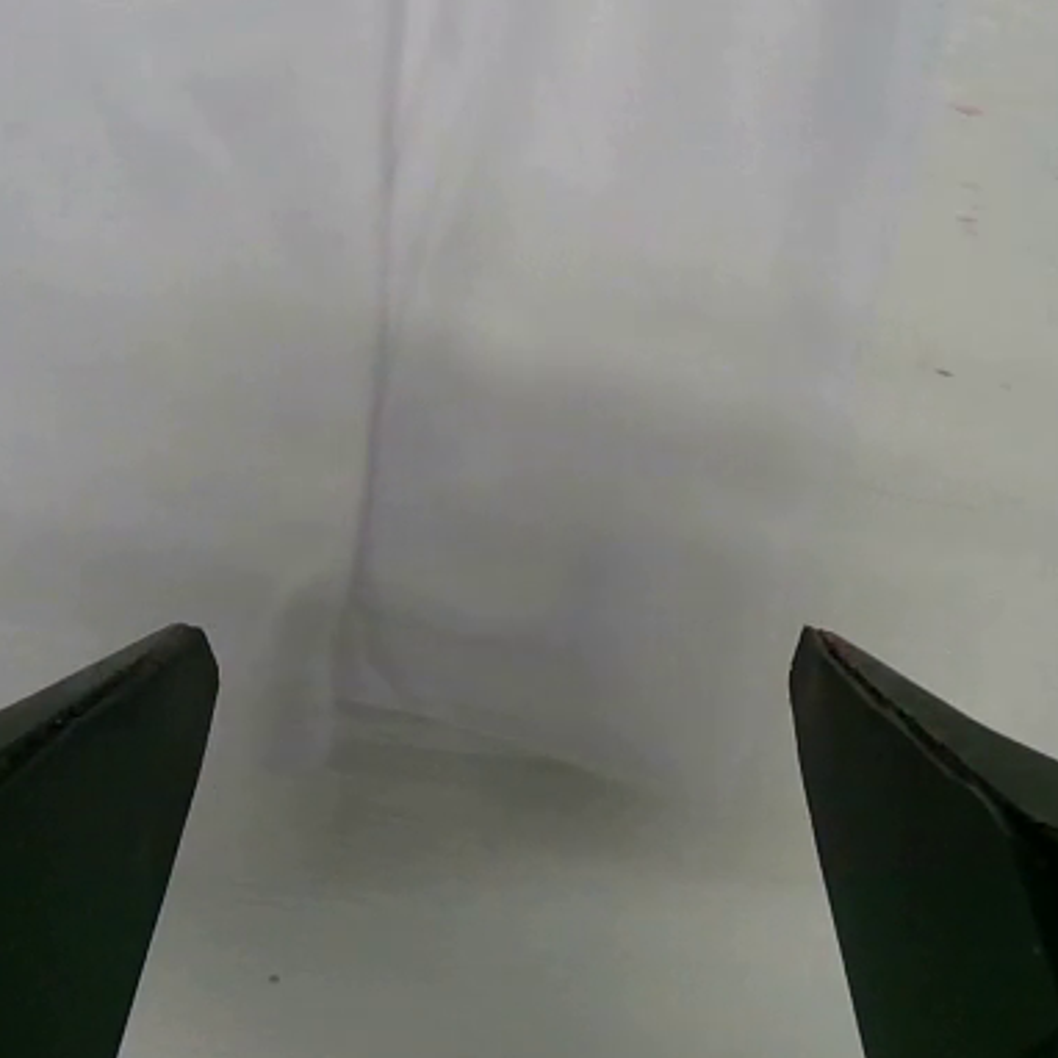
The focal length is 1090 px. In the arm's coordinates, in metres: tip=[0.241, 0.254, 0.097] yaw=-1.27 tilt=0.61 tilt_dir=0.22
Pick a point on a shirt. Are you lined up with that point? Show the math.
Shirt: pixel (491, 189)
Going straight down, the gripper lands at: (495, 503)
Offset right in the image ~ 0.000 m
Offset up in the image ~ 0.064 m
Image right, in the arm's axes = (cos(yaw), sin(yaw)) = (cos(-1.27), sin(-1.27)) = (0.296, -0.955)
Image up, in the arm's axes = (-sin(yaw), cos(yaw)) = (0.955, 0.296)
Move = offset right * image right + offset up * image up = 0.000 * (0.296, -0.955) + 0.064 * (0.955, 0.296) = (0.061, 0.019) m
Goal = tip + move = (0.241, 0.254) + (0.061, 0.019) = (0.302, 0.273) m
Length of the move = sqrt(0.061**2 + 0.019**2) = 0.064 m
Lined up (within 0.02 m)? 0.064 >= 0.02, so no
